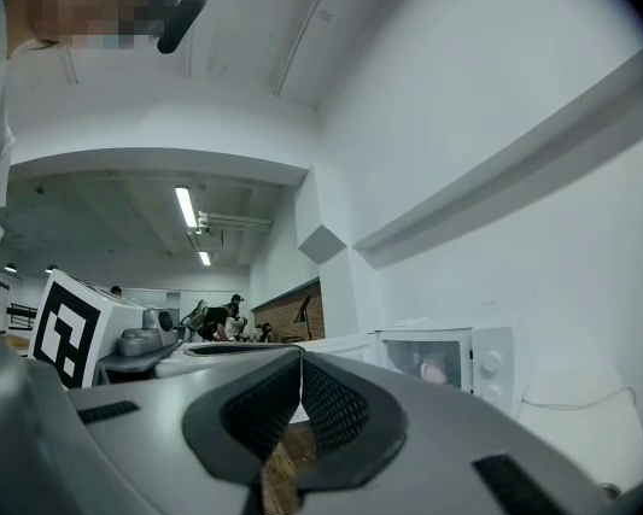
### I want to know how far the small pink cup located at column 434, row 374 is from the camera.
A) 3.1ft
B) 1.6ft
C) 6.2ft
B)

### I want to know how far point column 290, row 333 is from the camera.
A) 8.3ft
B) 12.1ft
C) 5.7ft
A)

### I want to know how far point column 361, row 229 is from the camera.
A) 7.4ft
B) 0.7ft
C) 3.4ft
D) 1.6ft
C)

### I want to know how far point column 361, row 216 is from the camera.
A) 3.4ft
B) 5.1ft
A)

### I want to know how far point column 339, row 138 is from the camera.
A) 2.4ft
B) 4.2ft
C) 1.4ft
B)

### I want to know how far point column 275, row 208 is from the camera.
A) 10.5ft
B) 22.6ft
A)

